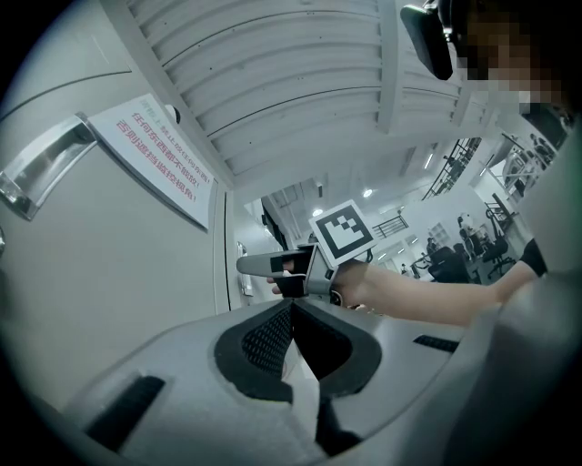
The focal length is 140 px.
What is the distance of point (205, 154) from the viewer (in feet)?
3.077

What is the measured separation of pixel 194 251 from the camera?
16.2cm

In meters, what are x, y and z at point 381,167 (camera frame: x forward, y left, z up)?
(4.473, -3.468, 2.483)

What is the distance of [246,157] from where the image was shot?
126.9 centimetres

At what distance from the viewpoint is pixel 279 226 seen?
566.0cm

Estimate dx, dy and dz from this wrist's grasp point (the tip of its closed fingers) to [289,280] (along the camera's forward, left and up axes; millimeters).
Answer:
(86, 11, -20)

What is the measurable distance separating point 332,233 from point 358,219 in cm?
3.6

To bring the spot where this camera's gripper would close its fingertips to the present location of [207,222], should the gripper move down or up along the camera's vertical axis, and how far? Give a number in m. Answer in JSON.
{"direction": "up", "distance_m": 0.068}

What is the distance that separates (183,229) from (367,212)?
7.273 meters

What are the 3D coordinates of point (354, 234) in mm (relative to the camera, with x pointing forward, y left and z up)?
(148, -71, -3)

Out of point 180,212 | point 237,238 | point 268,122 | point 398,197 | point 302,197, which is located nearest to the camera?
point 180,212

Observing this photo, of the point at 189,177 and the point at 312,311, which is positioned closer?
the point at 312,311

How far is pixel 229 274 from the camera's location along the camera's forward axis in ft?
0.724

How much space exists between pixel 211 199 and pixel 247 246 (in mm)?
142

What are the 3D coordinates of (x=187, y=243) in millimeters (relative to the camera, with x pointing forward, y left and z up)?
(155, 136, -16)

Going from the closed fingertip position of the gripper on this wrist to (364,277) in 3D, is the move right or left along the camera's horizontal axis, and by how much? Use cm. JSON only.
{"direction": "right", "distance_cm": 8.0}

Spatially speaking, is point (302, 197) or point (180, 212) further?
point (302, 197)

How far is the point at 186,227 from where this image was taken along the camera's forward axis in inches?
6.39

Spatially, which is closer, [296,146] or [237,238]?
[237,238]

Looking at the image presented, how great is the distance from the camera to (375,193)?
18.086 feet

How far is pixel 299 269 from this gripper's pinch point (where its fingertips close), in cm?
6.9

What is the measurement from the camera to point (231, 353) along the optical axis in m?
0.043

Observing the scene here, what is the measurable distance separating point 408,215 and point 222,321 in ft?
27.685

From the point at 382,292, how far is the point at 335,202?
5.891 meters

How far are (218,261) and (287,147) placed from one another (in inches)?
55.84

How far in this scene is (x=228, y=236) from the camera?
266mm

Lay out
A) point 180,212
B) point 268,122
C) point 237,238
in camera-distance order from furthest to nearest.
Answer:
1. point 268,122
2. point 237,238
3. point 180,212
